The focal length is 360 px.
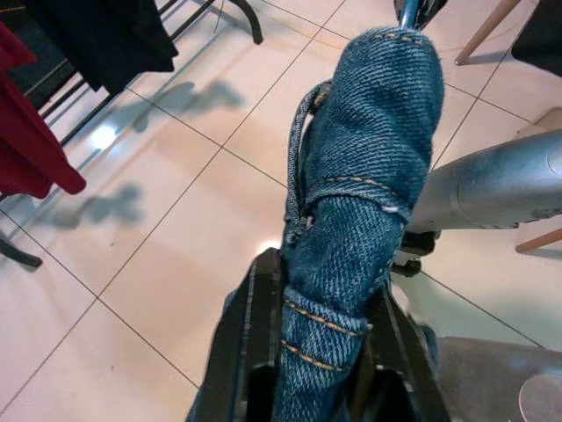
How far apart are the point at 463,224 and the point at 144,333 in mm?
775

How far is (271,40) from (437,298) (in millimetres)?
890

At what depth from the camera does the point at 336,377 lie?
0.067 metres

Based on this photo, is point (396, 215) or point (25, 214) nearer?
point (396, 215)

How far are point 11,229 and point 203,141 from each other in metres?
0.607

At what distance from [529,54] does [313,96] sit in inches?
44.99

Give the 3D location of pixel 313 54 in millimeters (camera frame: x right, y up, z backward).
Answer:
(93, 476, -1089)

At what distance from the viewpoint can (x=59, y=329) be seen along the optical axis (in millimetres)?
903

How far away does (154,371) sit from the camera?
835mm

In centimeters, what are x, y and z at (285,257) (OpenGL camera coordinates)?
(0.1, -1.1, -8.4)

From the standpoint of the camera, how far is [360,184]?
2.89 inches

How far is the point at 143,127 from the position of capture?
1.076 meters

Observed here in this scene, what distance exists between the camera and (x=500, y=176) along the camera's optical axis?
341 mm

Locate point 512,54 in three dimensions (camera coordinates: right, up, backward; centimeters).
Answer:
(64.4, 43.2, -98.7)

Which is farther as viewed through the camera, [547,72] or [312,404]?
[547,72]

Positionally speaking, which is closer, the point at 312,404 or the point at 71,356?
the point at 312,404

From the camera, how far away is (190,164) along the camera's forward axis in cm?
101.5

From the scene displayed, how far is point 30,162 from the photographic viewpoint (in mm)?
724

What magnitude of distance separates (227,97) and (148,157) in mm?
296

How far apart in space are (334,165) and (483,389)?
308mm

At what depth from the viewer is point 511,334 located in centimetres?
76.7
